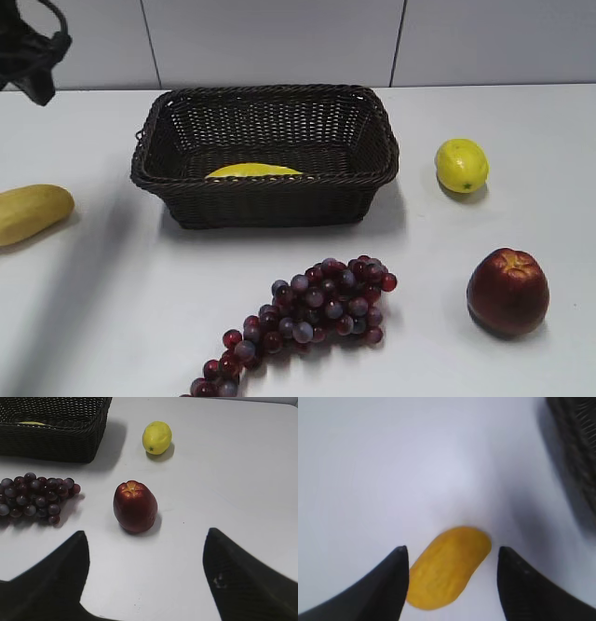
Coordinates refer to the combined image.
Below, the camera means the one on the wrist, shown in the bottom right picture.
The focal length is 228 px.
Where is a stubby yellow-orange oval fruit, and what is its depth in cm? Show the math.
Pixel: (448, 566)
Edges: (424, 550), (467, 583)
Size in pixels = sqrt((467 - 424)**2 + (583 - 550)**2) = 54 px
Physical size ~ 5.9 cm
Depth = focal length * physical size / size in pixels = 228 * 5.9 / 54 = 24.9 cm
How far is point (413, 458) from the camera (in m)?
0.28
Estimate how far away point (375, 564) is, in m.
0.28
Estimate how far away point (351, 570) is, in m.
0.28
